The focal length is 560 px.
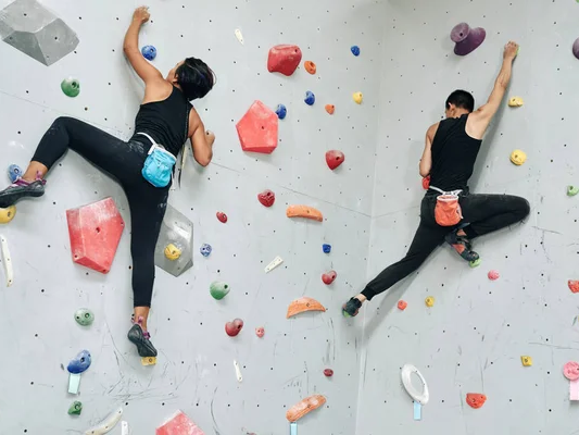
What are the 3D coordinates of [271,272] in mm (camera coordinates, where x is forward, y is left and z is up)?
(2770, 91, -270)

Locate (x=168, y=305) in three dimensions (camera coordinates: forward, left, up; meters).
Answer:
(2.33, 0.50, -0.36)

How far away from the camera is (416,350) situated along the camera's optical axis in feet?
9.61

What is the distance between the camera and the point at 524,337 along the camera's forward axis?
256 centimetres

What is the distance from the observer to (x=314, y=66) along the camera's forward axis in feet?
10.1

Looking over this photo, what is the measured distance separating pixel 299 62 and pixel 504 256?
1.42 metres

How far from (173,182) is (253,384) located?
102 centimetres

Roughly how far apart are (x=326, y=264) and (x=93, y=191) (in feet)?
4.45

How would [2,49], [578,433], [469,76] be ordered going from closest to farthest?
1. [2,49]
2. [578,433]
3. [469,76]

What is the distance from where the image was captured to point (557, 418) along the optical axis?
7.88 feet

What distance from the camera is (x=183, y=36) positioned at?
2.48 meters

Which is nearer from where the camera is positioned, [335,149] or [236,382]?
[236,382]

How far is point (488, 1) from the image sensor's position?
9.96 ft

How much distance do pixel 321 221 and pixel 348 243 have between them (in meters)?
0.24

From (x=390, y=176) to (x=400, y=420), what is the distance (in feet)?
4.41

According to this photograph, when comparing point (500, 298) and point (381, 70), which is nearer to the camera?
point (500, 298)

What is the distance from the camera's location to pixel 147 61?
90.2 inches

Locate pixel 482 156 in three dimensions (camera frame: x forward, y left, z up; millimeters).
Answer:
(2864, -985, 313)

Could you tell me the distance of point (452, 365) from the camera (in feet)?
9.10

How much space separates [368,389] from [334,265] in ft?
2.32

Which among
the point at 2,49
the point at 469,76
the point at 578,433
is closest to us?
the point at 2,49

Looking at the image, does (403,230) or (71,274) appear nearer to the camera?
(71,274)

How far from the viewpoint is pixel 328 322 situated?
3015 mm
